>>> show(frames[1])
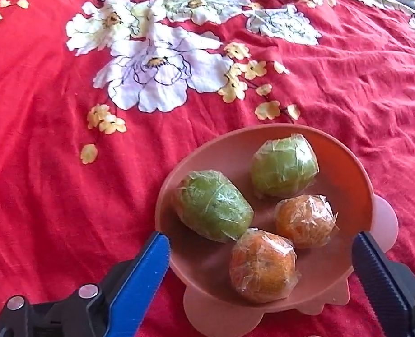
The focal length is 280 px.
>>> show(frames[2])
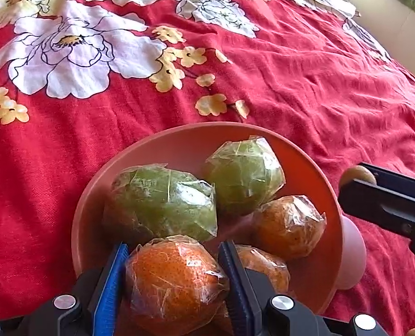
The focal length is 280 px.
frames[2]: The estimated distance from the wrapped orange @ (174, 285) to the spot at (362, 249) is 13.1 cm.
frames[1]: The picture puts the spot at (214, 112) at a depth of 24.4 cm.
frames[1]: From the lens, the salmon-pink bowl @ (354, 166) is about 19.2 cm away.
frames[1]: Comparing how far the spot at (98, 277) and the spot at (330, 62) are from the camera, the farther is the spot at (330, 62).
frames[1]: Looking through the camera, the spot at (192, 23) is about 34.4 cm away.
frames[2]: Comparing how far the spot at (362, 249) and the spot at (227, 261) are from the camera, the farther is the spot at (362, 249).
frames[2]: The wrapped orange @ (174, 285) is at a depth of 8.7 cm.
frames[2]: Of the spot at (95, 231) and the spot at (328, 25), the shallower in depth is the spot at (95, 231).
